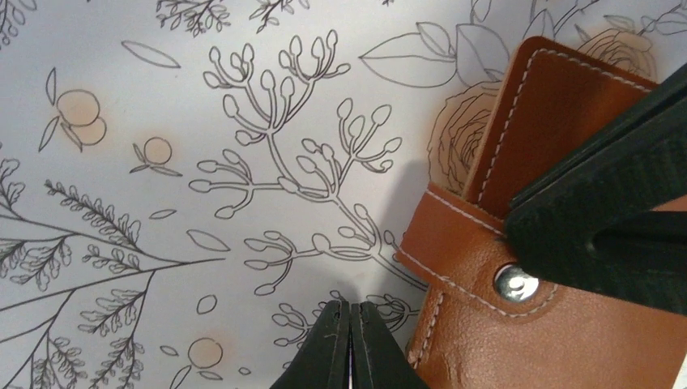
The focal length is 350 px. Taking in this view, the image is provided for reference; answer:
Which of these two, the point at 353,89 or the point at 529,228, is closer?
the point at 529,228

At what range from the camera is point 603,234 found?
0.069 metres

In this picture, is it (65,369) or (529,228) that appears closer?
(529,228)

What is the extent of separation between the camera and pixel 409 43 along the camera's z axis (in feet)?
0.299

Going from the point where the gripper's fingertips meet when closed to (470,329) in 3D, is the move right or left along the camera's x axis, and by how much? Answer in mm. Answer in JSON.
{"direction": "right", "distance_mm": 29}

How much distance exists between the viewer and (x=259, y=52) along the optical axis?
3.44 inches

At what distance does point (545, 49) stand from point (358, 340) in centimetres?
7.8

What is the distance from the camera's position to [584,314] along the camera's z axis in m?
0.086

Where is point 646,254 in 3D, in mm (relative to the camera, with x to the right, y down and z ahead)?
(55, 11, 63)

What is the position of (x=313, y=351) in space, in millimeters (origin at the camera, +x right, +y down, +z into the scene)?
(-6, 30, 66)

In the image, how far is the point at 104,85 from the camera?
0.084 m

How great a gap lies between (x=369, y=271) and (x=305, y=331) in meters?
0.024

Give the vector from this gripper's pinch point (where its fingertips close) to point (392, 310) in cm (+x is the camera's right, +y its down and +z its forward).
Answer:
(1.2, -0.1, 0.4)

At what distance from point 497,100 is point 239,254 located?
7.5 centimetres

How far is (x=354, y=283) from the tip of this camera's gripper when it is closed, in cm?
1.0

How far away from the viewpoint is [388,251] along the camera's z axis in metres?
0.097

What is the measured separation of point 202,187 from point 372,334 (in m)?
0.055

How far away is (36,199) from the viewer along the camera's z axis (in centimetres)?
8.5

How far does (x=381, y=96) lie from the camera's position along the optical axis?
9.2cm

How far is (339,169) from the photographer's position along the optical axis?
93mm

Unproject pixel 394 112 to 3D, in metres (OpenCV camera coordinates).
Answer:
(0.013, -0.021, 0.093)

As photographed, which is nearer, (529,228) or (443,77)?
(529,228)

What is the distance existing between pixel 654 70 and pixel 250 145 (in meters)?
0.116

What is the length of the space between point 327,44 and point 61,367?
0.356 ft
